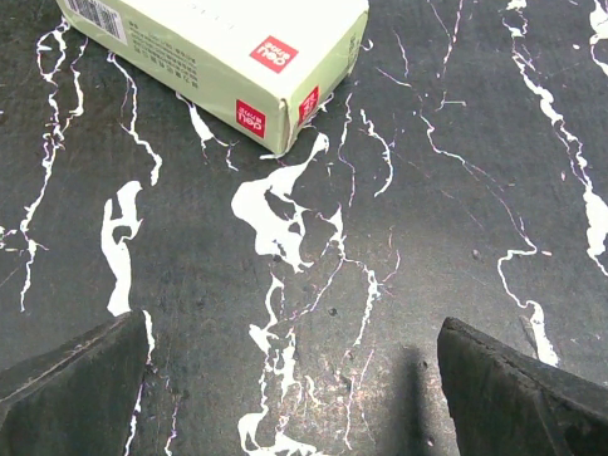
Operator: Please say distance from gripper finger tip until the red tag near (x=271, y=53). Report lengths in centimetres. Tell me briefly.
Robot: The separation between the fingertips and the red tag near (x=271, y=53) measures 9.0 cm.
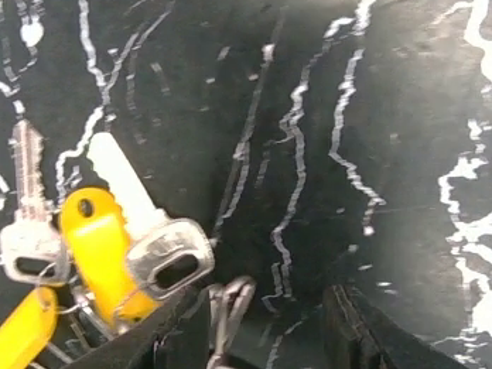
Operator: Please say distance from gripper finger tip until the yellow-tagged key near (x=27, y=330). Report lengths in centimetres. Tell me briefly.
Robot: The separation between the fingertips and the yellow-tagged key near (x=27, y=330) measures 7.9 cm.
